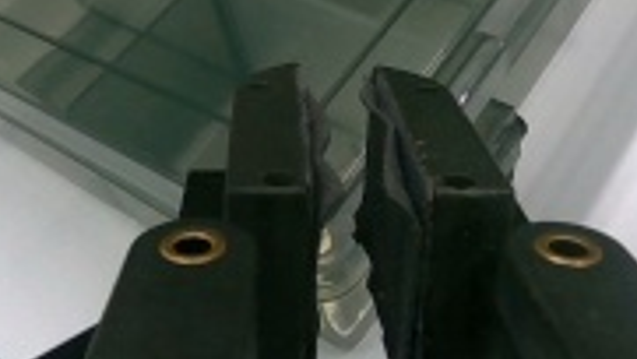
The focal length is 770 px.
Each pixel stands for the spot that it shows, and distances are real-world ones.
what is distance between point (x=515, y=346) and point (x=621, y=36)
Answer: 13.2 cm
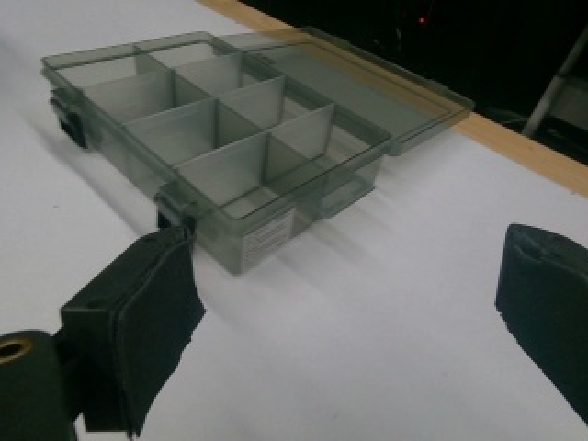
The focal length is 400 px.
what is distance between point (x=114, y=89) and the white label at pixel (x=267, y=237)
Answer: 14.6 cm
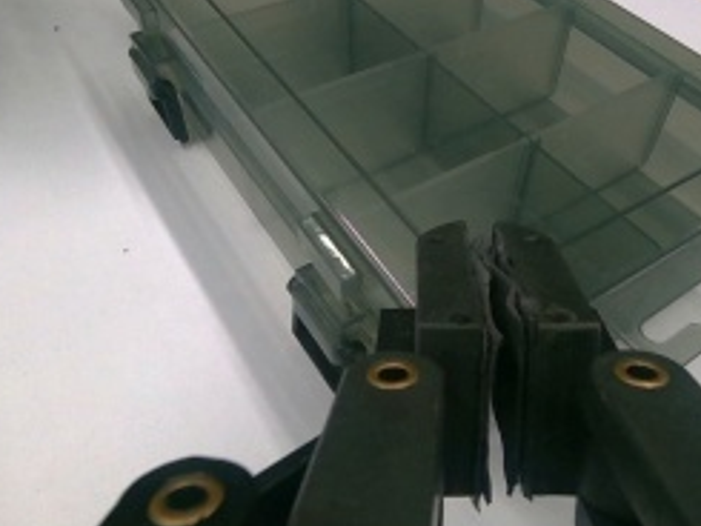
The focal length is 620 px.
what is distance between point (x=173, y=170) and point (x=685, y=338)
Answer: 16.8 cm
